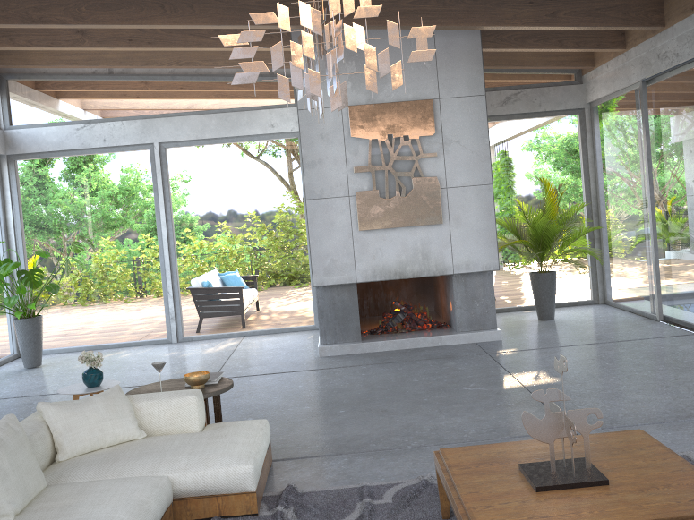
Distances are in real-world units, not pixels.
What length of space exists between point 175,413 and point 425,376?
9.60ft

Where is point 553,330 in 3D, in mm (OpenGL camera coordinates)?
(2352, -803, -8991)

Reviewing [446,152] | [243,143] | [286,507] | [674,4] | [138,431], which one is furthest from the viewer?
[243,143]

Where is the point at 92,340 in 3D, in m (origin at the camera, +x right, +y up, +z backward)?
(-3.40, -1.08, -10.77)

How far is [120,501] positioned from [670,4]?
6.93 meters

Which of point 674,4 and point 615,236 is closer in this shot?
point 674,4

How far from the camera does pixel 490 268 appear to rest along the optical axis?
28.3ft

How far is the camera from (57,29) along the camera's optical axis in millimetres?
8880

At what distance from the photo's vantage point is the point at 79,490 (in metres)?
3.85

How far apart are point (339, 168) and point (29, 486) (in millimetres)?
5411

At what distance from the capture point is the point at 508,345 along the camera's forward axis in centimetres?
831

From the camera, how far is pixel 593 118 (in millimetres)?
10563

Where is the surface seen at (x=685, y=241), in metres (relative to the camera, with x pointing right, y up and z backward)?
(3.58, 0.20, -8.30)

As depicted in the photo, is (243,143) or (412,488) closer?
(412,488)

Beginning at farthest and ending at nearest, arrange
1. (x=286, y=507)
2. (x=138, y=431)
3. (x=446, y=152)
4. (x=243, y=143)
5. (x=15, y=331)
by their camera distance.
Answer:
(x=243, y=143)
(x=15, y=331)
(x=446, y=152)
(x=138, y=431)
(x=286, y=507)

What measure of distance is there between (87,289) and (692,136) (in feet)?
25.2

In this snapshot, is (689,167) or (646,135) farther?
(646,135)

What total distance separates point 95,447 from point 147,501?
95cm

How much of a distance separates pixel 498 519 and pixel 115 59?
858cm

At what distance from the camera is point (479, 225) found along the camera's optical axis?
28.2 ft

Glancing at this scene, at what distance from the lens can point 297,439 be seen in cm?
552

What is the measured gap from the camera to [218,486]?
4121 mm

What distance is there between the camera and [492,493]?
126 inches
